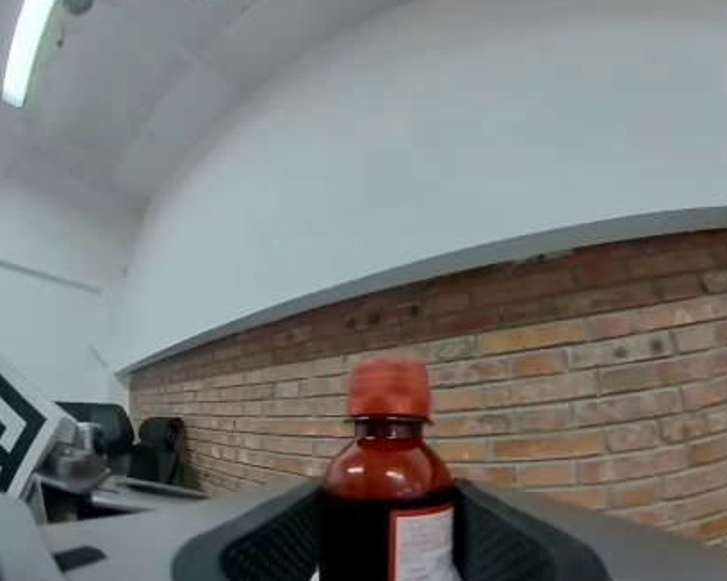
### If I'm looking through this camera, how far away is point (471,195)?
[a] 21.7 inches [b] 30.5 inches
[a]

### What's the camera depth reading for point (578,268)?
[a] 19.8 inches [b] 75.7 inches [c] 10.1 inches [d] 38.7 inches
[a]

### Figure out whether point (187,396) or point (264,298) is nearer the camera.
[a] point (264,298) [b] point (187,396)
[a]

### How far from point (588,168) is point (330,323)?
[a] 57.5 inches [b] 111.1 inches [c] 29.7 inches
[c]

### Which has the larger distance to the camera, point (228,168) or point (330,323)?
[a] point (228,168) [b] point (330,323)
[a]

